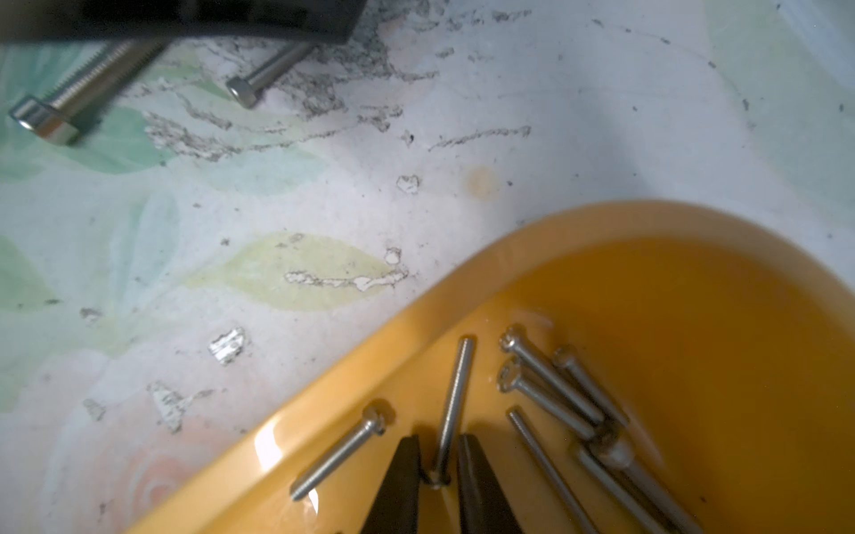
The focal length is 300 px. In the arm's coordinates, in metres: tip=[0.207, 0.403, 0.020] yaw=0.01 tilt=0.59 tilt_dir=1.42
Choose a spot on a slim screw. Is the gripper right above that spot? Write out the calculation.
Slim screw: pixel (456, 392)
Spot straight below the gripper: (433, 446)
Error right in the picture ≈ 0.007 m
Error up in the picture ≈ 0.016 m
Picture right, in the arm's axes = (cos(yaw), sin(yaw)) = (cos(0.01), sin(0.01)) = (1.000, 0.010)
Picture up, in the arm's axes = (-sin(yaw), cos(yaw)) = (-0.010, 1.000)
Move = error right × picture right + error up × picture up = 0.007 × (1.000, 0.010) + 0.016 × (-0.010, 1.000) = (0.007, 0.016) m
Target = tip + move = (0.207, 0.403) + (0.007, 0.016) = (0.214, 0.419) m
Distance to move = √(0.007² + 0.016²) = 0.017 m
Lined up (within 0.02 m)? 0.017 < 0.02, so yes
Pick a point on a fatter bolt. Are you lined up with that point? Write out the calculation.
Fatter bolt: pixel (79, 97)
Spot straight below the gripper: (433, 446)
Error right in the picture ≈ -0.116 m
Error up in the picture ≈ 0.103 m
Picture right, in the arm's axes = (cos(yaw), sin(yaw)) = (cos(0.01), sin(0.01)) = (1.000, 0.010)
Picture up, in the arm's axes = (-sin(yaw), cos(yaw)) = (-0.010, 1.000)
Move = error right × picture right + error up × picture up = -0.116 × (1.000, 0.010) + 0.103 × (-0.010, 1.000) = (-0.117, 0.102) m
Target = tip + move = (0.207, 0.403) + (-0.117, 0.102) = (0.090, 0.505) m
Distance to move = √((-0.117)² + 0.102²) = 0.155 m
Lined up (within 0.02 m)? 0.155 ≥ 0.02, so no
